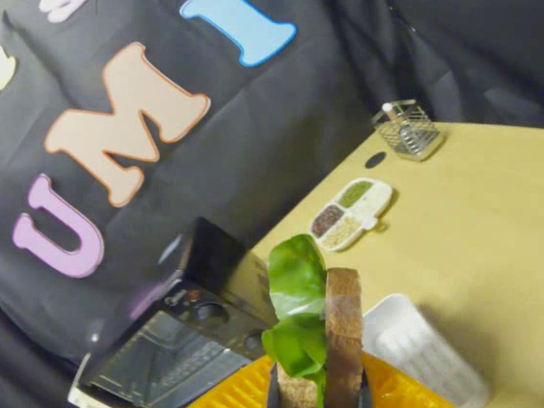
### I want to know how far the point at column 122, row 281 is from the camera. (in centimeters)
82.0 centimeters

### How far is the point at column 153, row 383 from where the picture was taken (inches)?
17.7 inches

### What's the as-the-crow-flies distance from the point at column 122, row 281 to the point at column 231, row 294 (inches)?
24.7 inches

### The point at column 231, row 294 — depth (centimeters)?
34.4 centimeters

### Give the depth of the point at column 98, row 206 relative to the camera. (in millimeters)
752 millimeters

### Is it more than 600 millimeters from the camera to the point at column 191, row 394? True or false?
false

